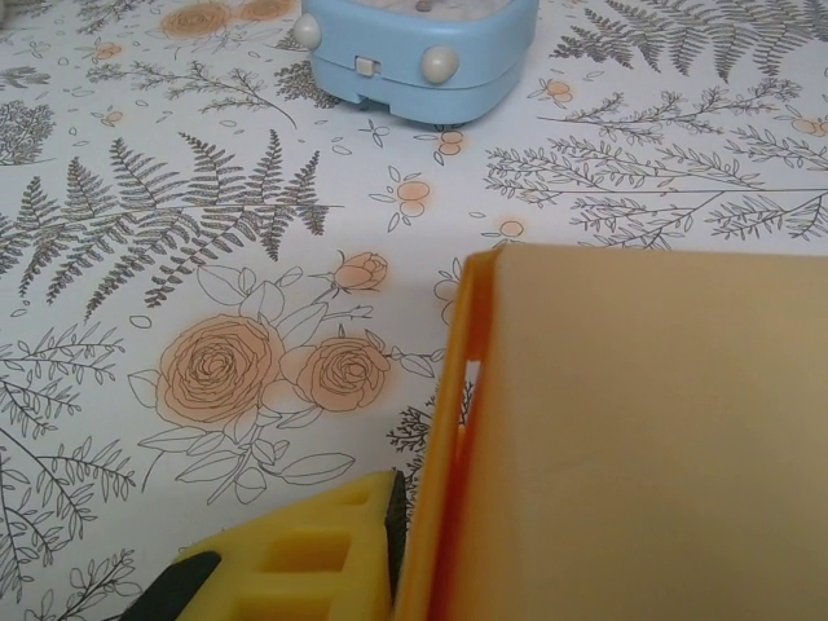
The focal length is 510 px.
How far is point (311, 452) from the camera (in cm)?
14.4
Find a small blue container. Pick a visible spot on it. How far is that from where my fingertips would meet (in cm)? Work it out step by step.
Where the fingertips would meet: at (428, 495), depth ≈ 9.4 cm
Small blue container: at (441, 71), depth ≈ 18.5 cm
Ahead = object depth − fingertip depth = 18.5 − 9.4 = 9.1 cm
Right of the fingertips ≈ 0.7 cm
Down from the fingertips ≈ -12.3 cm
Distance = √(ahead² + right² + down²) = √(9.1² + 0.7² + (-12.3)²) = 15.3 cm
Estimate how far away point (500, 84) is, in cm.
21.1
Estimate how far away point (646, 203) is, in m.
0.193
